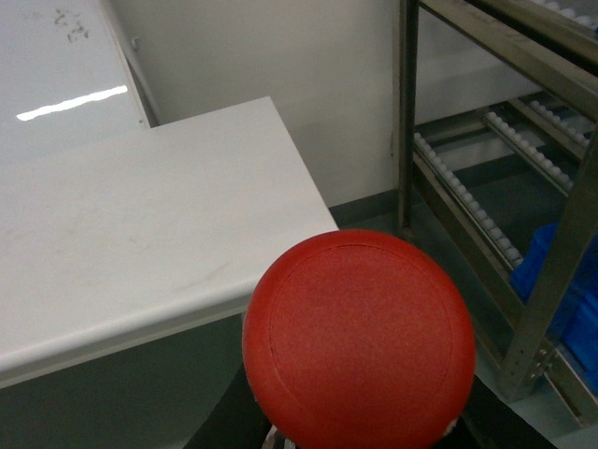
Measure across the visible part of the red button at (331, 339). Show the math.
Actual span: about 4.0 cm
Edges: (242, 339), (474, 339)
Apparent span = 474 - 242 = 232 px
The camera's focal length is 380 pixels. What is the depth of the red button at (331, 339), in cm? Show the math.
Depth = focal length * actual span / apparent span = 380 * 4.0 / 232 = 6.6 cm
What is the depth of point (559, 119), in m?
1.210
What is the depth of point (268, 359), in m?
0.062
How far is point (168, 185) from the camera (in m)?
0.577
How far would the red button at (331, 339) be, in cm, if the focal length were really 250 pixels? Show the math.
Depth = focal length * actual span / apparent span = 250 * 4.0 / 232 = 4.3 cm
